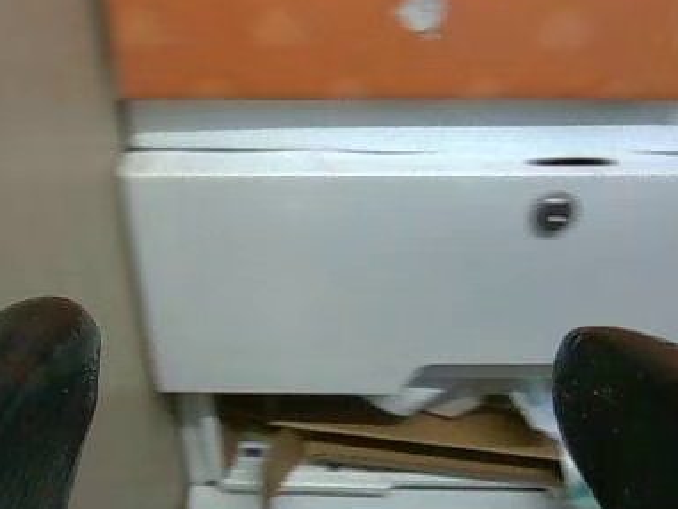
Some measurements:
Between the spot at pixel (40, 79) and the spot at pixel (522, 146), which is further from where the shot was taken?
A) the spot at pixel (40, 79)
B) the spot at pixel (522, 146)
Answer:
B
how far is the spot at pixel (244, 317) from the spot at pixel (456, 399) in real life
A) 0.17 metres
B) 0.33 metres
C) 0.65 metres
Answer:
A
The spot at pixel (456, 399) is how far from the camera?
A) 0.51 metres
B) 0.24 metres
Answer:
A
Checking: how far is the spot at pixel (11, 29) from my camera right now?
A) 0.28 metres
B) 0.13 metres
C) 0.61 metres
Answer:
A
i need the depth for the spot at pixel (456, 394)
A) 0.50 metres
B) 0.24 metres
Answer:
A
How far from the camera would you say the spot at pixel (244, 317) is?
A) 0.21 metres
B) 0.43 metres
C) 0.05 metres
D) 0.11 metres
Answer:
B
